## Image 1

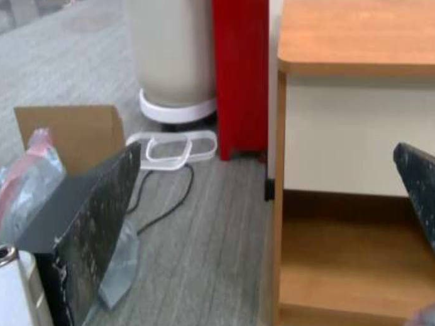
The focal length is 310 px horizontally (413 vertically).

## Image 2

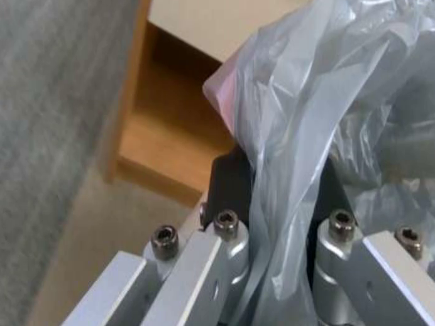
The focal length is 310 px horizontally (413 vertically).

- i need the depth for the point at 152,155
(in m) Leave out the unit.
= 0.521
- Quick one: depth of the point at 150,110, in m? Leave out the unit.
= 0.558
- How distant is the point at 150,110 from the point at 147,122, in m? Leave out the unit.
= 0.024
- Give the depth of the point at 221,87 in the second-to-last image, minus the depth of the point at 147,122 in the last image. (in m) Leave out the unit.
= 0.413
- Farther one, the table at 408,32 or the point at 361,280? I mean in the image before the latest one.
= point at 361,280
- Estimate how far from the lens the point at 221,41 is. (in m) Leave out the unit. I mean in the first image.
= 0.895
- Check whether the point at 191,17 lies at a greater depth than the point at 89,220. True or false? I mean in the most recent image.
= False.
